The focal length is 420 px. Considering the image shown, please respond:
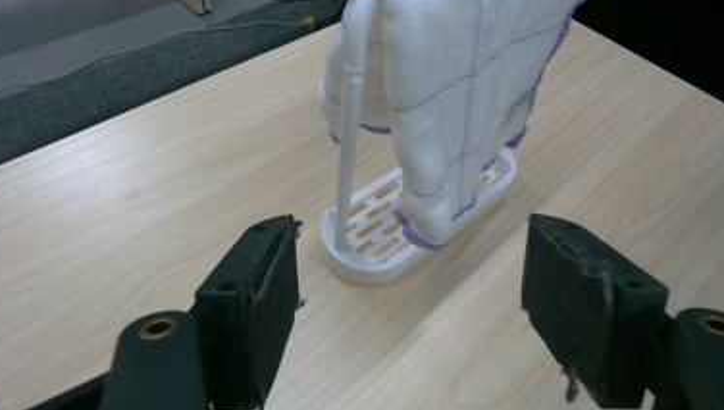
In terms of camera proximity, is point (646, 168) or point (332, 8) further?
point (332, 8)

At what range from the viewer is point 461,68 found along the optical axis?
161mm

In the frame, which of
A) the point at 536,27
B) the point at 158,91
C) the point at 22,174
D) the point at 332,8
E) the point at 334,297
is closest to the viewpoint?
the point at 536,27

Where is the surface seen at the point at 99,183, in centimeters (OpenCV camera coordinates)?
(-19.3, -1.5, 31.4)

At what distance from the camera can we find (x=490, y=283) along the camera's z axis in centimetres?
28.4

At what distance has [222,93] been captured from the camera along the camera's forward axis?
1.243 ft

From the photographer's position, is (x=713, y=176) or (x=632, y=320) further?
(x=713, y=176)

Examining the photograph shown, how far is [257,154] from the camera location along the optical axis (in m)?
0.339

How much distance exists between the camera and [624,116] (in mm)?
394

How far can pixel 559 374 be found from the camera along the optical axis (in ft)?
0.820

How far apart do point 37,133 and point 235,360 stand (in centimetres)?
139.9

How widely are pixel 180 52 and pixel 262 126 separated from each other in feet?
4.063

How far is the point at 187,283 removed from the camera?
0.892 feet

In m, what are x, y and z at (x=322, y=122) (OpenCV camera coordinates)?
(-0.034, -0.071, 0.364)

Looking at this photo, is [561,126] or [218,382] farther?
[561,126]

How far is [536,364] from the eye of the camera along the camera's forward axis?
25.3 cm

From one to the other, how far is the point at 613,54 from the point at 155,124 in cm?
47.0

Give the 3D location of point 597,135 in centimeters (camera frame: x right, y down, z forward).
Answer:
(21.7, -6.4, 37.5)

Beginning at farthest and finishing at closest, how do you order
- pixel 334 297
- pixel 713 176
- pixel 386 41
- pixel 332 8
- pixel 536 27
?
1. pixel 332 8
2. pixel 713 176
3. pixel 334 297
4. pixel 536 27
5. pixel 386 41

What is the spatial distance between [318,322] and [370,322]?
3.3cm

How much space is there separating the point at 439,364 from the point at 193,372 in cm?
21.9

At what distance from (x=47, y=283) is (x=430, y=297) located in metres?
0.242

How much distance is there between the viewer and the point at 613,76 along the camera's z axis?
1.407 ft
